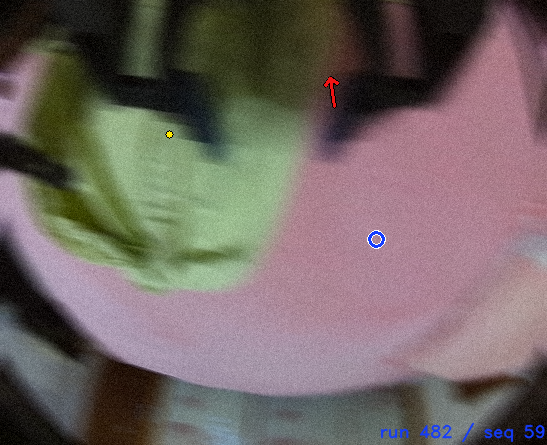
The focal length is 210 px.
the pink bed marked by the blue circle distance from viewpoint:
7.1 inches
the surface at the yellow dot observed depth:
4.1 inches
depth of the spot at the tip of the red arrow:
4.3 inches
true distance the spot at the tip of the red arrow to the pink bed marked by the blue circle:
5.7 inches
